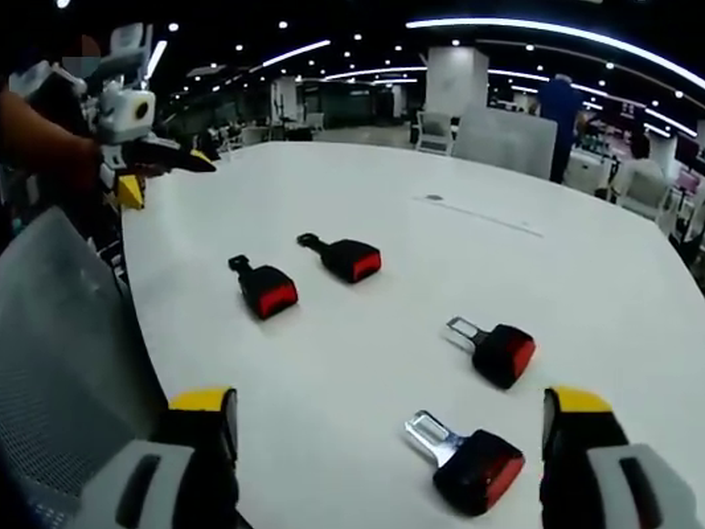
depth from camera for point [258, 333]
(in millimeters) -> Estimated at 267 mm.
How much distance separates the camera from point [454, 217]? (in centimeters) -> I'd estimate 50.3 cm.
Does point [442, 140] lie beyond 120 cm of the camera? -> yes
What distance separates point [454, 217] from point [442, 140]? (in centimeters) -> They're about 281.6 cm apart.
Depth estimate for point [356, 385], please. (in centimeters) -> Approximately 21.3 cm.
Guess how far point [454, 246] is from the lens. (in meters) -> About 0.403 m.
